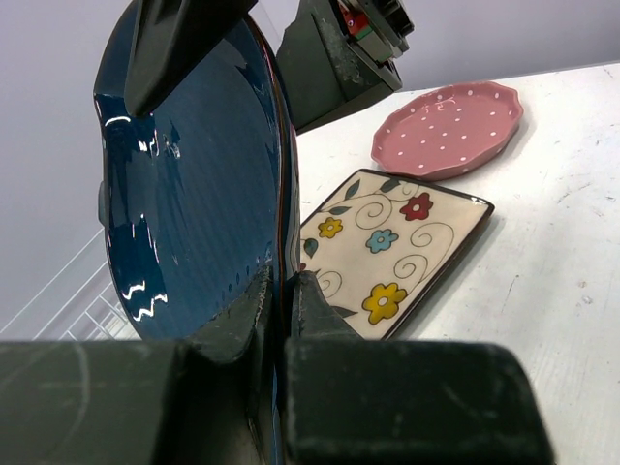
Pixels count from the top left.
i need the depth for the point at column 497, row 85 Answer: 50.9 cm.
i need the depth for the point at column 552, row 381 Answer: 27.7 cm.
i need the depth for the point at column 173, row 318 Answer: 19.4 cm.
